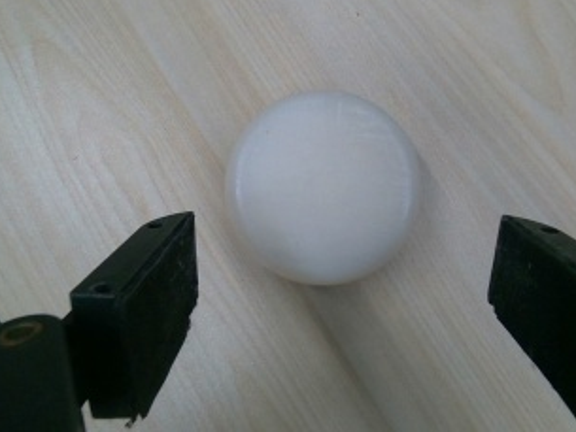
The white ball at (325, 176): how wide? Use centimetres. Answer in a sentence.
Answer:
I'd put it at 6.2 centimeters.
